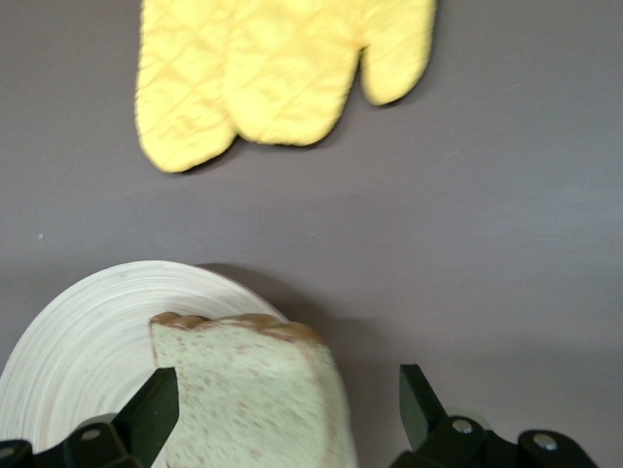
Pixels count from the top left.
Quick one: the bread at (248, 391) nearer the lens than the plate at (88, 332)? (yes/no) Yes
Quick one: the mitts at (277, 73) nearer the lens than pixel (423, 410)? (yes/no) No
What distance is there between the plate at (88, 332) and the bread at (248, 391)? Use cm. Approximately 15.1 centimetres
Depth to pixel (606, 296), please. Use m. Approximately 0.239 metres
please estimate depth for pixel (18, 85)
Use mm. Approximately 377 millimetres
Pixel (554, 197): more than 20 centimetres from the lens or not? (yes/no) Yes
